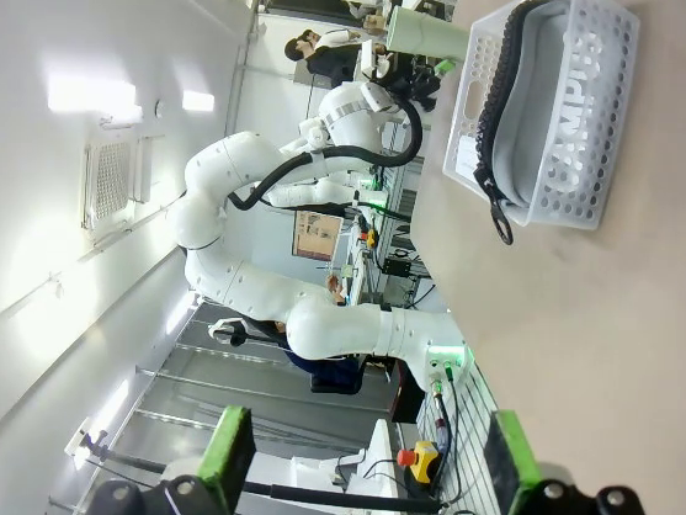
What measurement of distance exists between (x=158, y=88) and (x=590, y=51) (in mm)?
3830

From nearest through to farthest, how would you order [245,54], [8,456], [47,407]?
[8,456] < [47,407] < [245,54]

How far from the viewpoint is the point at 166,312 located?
4.093m

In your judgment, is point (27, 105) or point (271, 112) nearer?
point (27, 105)

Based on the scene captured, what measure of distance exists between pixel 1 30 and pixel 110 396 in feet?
9.026

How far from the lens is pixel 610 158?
0.339 meters

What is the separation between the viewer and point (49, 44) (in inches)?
79.54

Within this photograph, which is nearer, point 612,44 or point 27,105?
point 612,44

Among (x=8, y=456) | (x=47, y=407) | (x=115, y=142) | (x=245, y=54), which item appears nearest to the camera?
(x=8, y=456)

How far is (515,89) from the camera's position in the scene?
1.115 feet

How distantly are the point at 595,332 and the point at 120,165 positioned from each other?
3397mm

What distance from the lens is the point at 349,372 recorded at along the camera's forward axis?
80.57 inches

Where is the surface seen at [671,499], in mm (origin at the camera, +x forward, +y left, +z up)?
(207, -220, -155)

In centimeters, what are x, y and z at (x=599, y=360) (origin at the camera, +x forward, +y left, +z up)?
(34.9, -22.9, -8.8)

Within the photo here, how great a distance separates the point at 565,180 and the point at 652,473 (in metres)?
0.242

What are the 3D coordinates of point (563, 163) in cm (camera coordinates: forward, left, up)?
(33.6, -18.1, 8.0)

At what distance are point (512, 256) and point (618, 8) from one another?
397 millimetres

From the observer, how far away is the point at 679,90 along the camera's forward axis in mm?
242

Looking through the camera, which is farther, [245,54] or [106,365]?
[245,54]

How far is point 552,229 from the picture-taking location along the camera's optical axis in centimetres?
48.8

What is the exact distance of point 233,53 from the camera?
15.972 ft

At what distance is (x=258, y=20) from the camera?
482.0 centimetres

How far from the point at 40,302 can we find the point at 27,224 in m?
0.488
